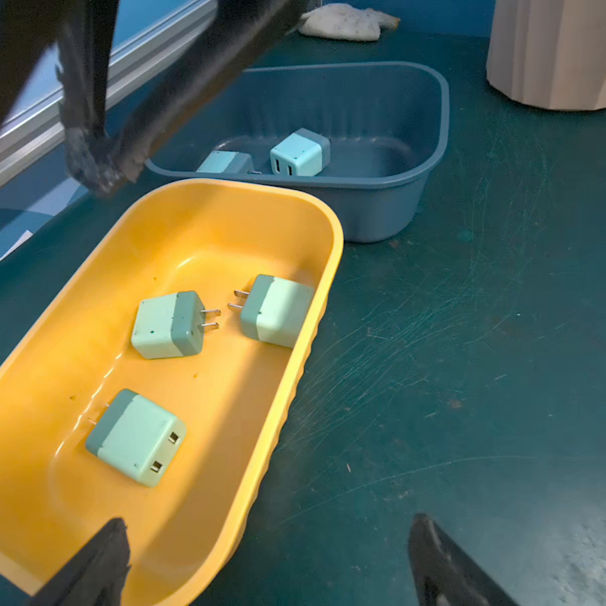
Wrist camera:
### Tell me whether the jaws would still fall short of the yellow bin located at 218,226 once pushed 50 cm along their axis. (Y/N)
N

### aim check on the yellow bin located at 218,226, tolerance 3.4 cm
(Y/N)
N

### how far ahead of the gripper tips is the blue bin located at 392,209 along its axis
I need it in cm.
18.9 cm

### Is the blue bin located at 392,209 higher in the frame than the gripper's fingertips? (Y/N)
Y

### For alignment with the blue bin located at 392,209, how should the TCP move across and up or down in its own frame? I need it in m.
right: 0.090 m and up: 0.045 m

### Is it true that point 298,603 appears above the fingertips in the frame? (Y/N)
N

